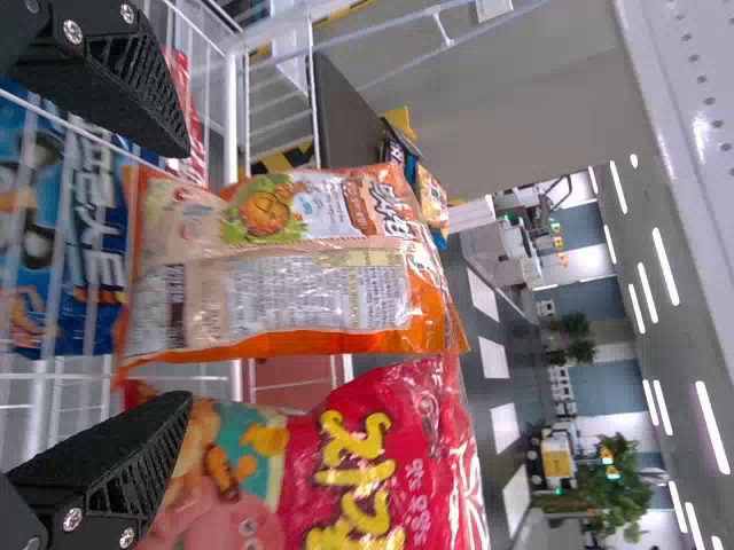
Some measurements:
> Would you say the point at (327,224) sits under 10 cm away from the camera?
No
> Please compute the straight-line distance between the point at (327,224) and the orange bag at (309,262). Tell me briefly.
Straight line: 3 cm.
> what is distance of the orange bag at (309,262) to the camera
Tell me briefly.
Close to 29 cm.
